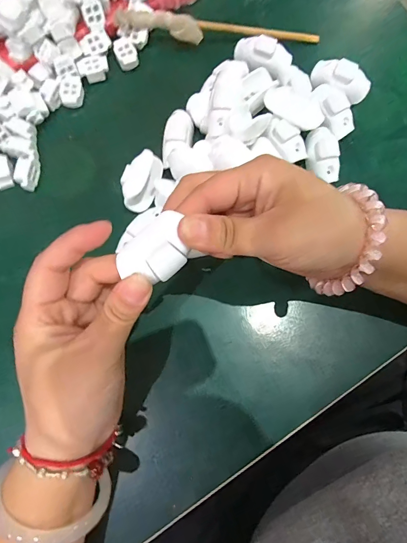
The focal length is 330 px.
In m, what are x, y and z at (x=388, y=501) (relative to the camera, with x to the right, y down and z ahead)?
(0.115, 0.143, 0.208)

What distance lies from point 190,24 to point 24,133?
18.2cm

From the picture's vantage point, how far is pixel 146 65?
1.064ft

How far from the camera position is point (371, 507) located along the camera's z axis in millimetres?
211

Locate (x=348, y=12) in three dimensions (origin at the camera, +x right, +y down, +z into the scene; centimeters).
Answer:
(14.8, -26.5, 34.0)

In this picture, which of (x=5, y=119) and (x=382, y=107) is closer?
(x=5, y=119)

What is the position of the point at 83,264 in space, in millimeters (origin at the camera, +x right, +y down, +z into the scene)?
(-70, -4, 195)

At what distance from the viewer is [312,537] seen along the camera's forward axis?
21.5 centimetres

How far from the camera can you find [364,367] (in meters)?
0.277

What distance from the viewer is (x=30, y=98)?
0.936 ft

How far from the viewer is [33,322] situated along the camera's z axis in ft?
0.585

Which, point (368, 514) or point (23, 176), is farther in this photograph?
point (23, 176)

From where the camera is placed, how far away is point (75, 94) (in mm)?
300

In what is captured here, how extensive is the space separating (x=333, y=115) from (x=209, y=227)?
0.194m

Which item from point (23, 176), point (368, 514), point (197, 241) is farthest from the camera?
point (23, 176)

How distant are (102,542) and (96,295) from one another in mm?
181

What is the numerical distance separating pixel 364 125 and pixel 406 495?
0.982 ft

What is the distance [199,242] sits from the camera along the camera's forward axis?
178 mm

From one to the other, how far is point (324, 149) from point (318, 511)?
273 millimetres

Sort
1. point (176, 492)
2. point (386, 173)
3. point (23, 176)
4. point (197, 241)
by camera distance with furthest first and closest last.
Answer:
point (386, 173), point (23, 176), point (176, 492), point (197, 241)

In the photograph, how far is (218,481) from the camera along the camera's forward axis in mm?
246

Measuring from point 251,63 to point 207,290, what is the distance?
0.213 meters

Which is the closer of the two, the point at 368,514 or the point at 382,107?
the point at 368,514
